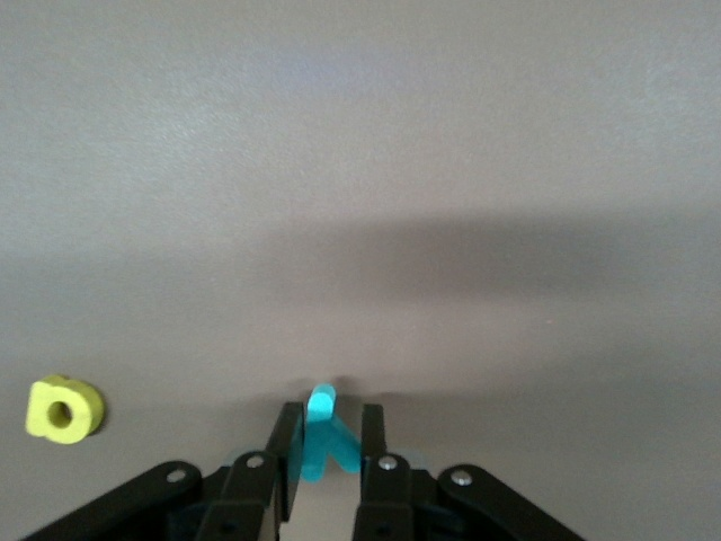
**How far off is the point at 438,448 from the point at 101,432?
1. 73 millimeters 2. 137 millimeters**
2

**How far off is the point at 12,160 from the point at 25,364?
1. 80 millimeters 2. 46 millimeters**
1

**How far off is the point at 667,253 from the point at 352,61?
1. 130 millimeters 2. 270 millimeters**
1

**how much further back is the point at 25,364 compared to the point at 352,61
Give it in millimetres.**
24 millimeters

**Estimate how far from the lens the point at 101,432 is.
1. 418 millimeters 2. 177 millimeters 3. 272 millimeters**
2

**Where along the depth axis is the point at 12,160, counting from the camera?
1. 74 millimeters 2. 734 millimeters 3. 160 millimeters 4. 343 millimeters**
3

